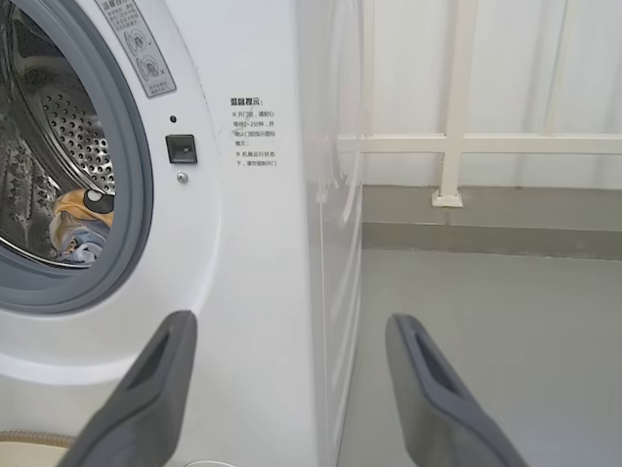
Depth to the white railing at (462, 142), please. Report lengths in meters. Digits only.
1.062

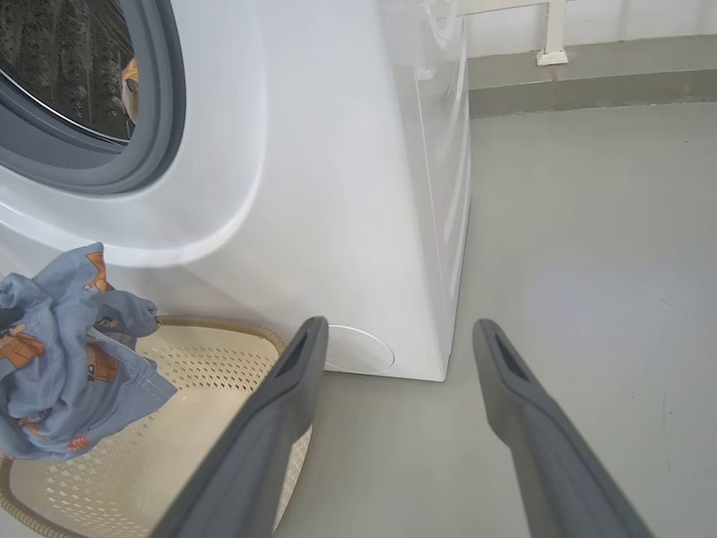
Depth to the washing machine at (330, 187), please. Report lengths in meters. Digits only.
0.253

